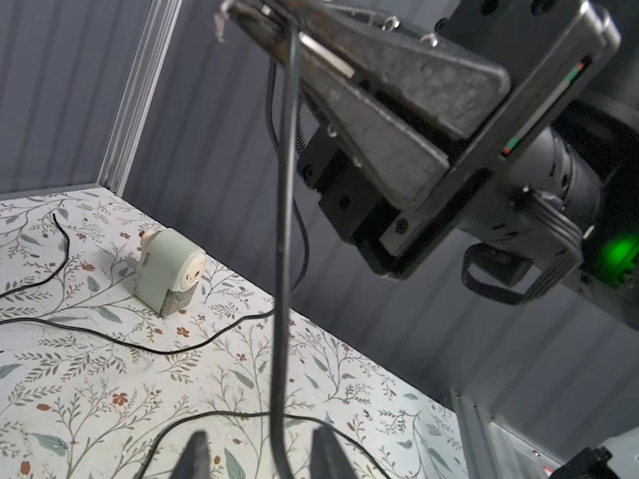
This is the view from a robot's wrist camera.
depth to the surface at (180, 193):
74 centimetres
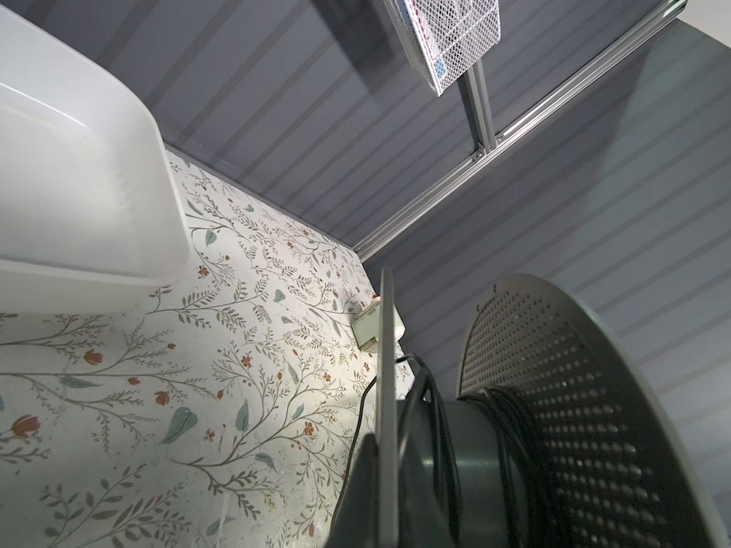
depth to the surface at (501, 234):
76 centimetres
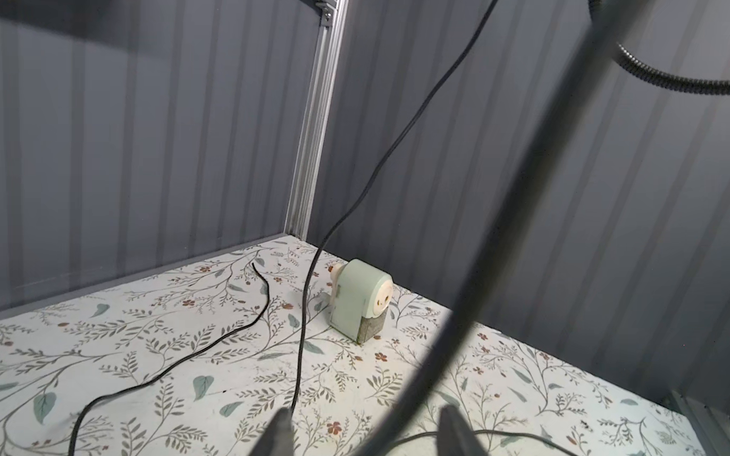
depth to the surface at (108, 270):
49 centimetres
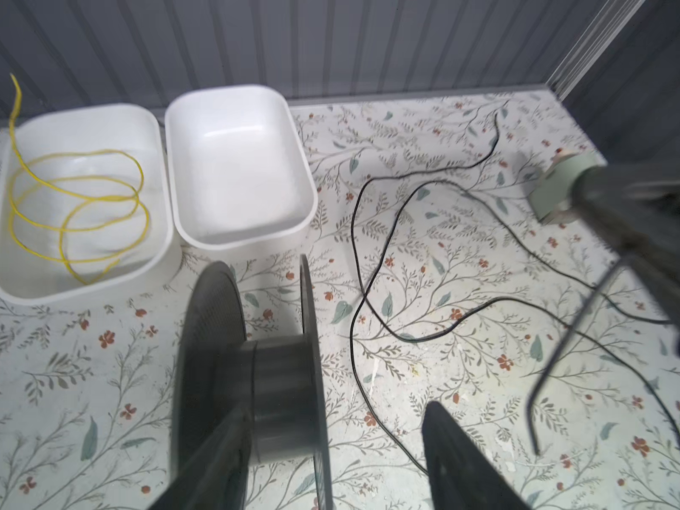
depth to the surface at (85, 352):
30 centimetres
